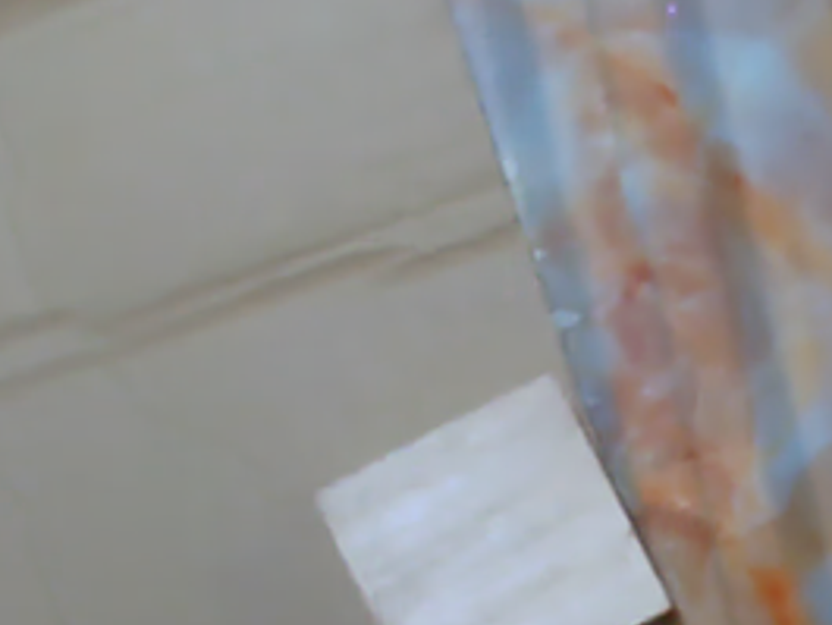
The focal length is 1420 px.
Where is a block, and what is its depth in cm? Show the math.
Pixel: (485, 535)
Edge pixels: (371, 612), (612, 491)
Size in pixels = √((612 - 371)² + (612 - 491)²) = 270 px
Actual size ≈ 5.9 cm
Distance = focal length × actual size / size in pixels = 1420 × 5.9 / 270 = 31.0 cm
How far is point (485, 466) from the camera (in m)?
0.31
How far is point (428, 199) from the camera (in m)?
0.37
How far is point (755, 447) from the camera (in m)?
0.37
